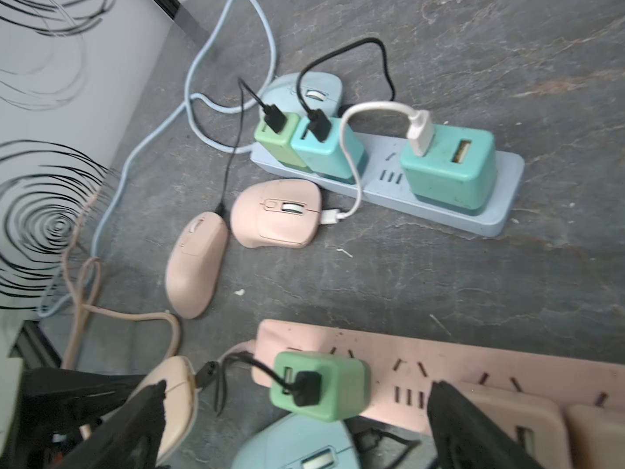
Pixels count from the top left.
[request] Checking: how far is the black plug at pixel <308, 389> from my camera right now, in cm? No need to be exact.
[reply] 14 cm
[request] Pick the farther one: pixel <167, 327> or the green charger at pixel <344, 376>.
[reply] pixel <167, 327>
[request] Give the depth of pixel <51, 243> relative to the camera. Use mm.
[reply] 578 mm
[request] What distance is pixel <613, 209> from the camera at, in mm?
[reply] 170 mm
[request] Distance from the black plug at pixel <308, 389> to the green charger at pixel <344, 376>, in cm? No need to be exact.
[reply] 2 cm
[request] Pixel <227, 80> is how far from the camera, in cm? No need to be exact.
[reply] 43 cm
